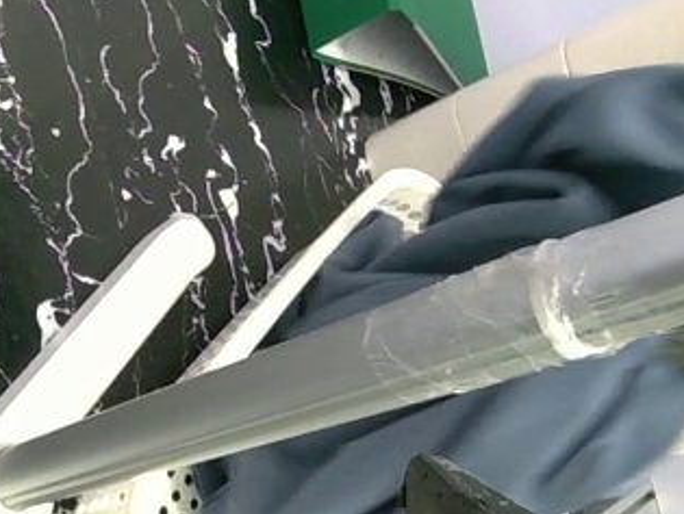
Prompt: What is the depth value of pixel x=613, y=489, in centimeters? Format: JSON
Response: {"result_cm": 35}

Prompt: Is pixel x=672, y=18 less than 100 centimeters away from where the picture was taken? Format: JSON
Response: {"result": true}

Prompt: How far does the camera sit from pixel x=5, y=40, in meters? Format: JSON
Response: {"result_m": 0.41}

